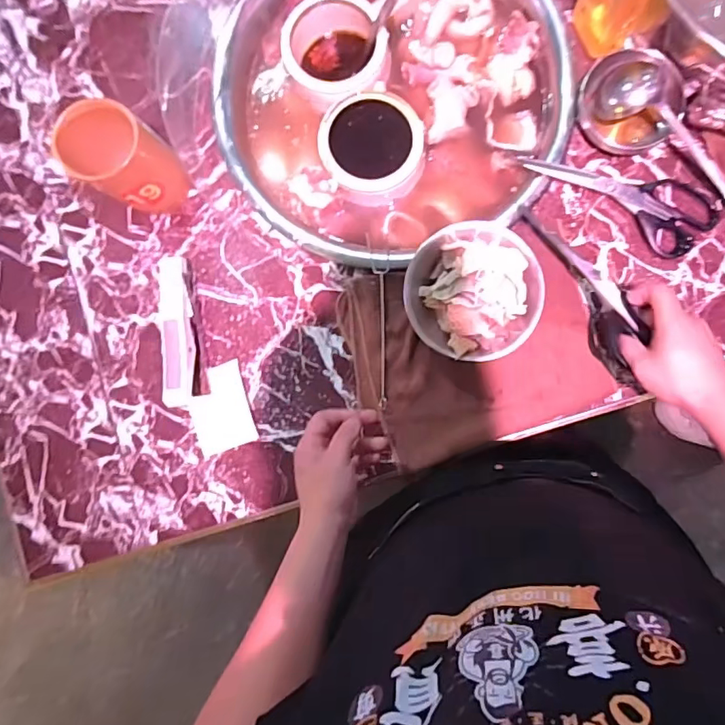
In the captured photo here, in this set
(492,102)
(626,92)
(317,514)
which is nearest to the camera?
(317,514)

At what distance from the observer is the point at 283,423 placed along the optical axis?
25.25 inches

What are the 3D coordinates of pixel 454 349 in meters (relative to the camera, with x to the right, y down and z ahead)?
(0.104, -0.015, 0.561)

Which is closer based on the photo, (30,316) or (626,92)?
(626,92)

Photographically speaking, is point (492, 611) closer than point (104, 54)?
Yes

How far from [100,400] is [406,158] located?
0.476 m

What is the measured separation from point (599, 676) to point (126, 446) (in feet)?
1.940

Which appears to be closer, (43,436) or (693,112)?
(693,112)

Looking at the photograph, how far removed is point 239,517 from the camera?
2.114 ft

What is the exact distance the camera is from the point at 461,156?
653 mm

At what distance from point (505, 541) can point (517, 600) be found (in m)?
0.080

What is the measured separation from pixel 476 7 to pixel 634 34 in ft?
0.656

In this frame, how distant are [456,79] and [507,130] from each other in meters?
0.092

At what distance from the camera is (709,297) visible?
1.868 feet

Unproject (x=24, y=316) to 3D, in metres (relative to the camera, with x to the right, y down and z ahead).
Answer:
(-0.414, -0.058, 0.693)

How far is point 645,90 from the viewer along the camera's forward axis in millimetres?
541

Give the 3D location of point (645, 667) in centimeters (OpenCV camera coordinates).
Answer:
(12.8, 13.8, 22.2)

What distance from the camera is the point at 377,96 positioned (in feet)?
2.043

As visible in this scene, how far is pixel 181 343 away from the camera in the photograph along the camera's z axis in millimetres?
600

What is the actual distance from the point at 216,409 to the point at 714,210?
64.4cm

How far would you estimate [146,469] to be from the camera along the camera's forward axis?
0.663 metres

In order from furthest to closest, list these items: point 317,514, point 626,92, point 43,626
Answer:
point 43,626, point 626,92, point 317,514

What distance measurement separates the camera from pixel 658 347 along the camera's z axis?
0.465m
